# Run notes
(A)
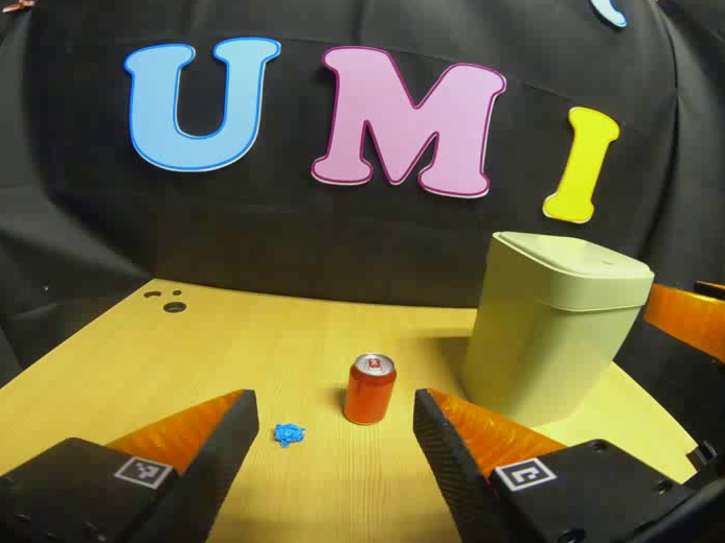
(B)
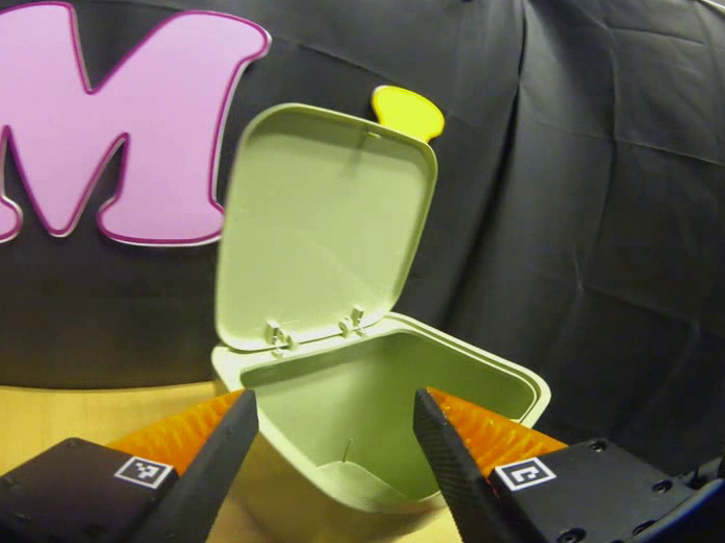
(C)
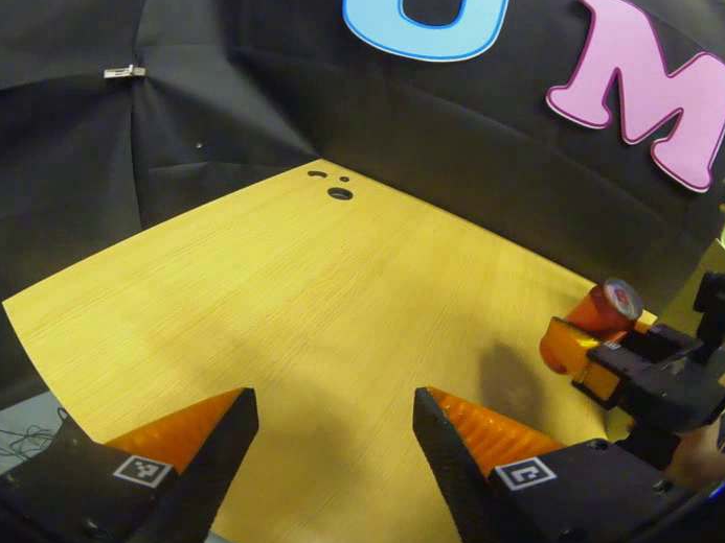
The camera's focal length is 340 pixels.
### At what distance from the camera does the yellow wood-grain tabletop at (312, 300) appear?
Somewhere near 41.8 centimetres.

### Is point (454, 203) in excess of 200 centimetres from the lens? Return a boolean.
false

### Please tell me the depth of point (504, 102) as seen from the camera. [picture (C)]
Roughly 48.4 centimetres.

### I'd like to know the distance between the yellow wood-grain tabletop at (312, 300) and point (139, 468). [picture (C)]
~35.6 centimetres

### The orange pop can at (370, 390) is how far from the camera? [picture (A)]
Looks like 40.4 centimetres.

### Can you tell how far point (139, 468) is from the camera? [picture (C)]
Maybe 6.3 centimetres.

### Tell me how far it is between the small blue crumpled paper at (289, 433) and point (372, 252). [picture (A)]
I'd say 46.7 centimetres.

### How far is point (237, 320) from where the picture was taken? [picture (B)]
Maybe 20.6 centimetres.

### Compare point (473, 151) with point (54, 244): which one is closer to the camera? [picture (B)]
Point (54, 244), it seems.

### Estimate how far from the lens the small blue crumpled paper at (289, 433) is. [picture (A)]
Estimated at 38.0 centimetres.

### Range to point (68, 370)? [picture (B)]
Close to 32.9 centimetres.

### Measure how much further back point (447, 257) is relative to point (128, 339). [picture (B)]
About 19.2 centimetres.

